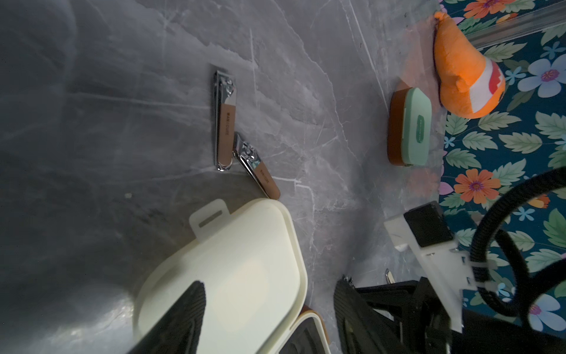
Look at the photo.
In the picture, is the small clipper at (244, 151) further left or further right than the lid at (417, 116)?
Left.
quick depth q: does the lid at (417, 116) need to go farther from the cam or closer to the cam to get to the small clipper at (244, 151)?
Closer.
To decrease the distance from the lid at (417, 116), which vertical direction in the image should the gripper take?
Up.
